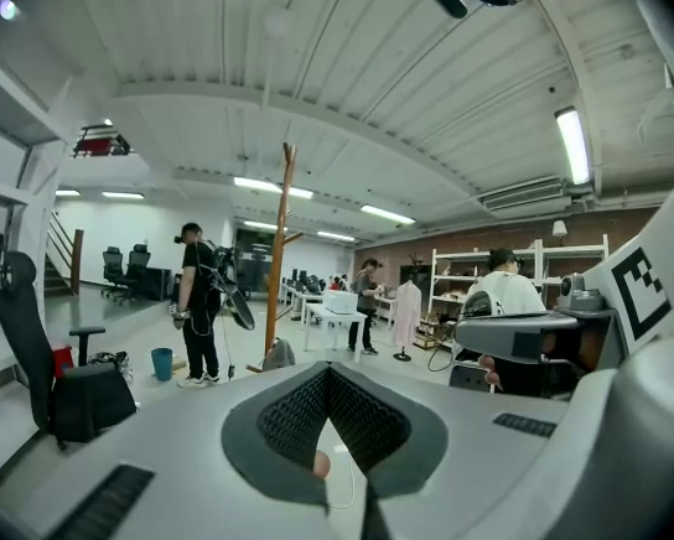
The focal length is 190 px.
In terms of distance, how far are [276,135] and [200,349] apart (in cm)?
248.6

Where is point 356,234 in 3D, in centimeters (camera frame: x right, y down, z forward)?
(55.4, -101.3, 529.0)

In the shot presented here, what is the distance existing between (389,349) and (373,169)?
299.0cm

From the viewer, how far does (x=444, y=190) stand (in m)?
2.78

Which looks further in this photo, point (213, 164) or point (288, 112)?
point (213, 164)

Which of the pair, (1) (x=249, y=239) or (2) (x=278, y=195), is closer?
(2) (x=278, y=195)

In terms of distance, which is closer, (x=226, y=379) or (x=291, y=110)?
(x=291, y=110)

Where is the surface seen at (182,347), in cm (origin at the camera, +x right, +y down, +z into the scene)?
(-204.7, 104.3, 193.3)

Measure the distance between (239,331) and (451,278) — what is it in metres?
3.98

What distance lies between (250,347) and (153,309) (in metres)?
2.06

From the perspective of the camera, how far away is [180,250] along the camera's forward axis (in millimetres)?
3408

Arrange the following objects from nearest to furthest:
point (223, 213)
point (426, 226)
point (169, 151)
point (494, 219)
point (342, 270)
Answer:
point (169, 151), point (494, 219), point (223, 213), point (426, 226), point (342, 270)

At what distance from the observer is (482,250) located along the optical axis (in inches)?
126.77

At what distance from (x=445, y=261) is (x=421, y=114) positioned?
3147 millimetres

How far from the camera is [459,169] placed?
2.18 m

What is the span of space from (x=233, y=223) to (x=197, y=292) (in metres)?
4.00

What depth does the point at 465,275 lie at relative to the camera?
3117 millimetres

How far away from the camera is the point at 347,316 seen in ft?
7.25

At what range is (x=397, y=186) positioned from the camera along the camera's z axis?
299.6cm

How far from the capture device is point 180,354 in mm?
1742

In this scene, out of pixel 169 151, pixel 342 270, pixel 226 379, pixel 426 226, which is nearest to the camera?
pixel 226 379

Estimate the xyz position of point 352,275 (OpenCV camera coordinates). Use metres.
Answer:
(0.475, 0.170, 5.680)

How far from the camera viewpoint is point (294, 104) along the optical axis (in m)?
1.36
